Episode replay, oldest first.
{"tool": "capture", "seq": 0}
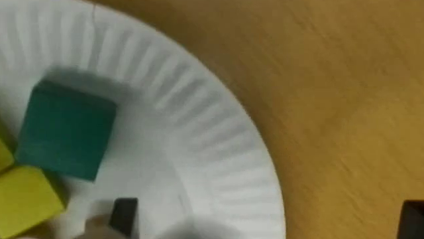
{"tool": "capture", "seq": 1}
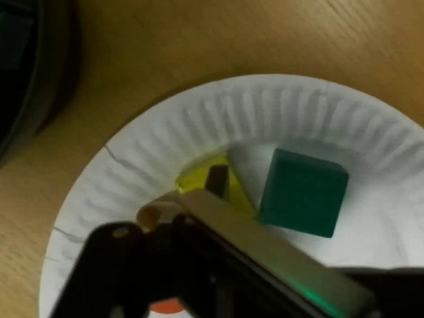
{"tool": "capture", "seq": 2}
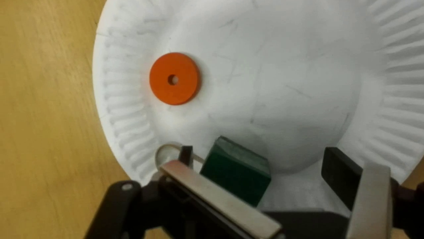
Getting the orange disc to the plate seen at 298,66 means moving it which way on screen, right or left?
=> right
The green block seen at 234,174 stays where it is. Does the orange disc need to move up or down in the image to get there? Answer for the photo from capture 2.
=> down
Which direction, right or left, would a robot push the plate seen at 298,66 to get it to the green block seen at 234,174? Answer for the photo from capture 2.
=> left
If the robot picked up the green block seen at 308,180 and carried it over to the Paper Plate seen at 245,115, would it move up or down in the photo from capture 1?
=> up
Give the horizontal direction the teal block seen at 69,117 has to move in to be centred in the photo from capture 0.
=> right
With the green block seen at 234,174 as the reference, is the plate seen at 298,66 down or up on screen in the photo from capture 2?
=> up
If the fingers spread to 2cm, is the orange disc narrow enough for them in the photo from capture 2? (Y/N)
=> N
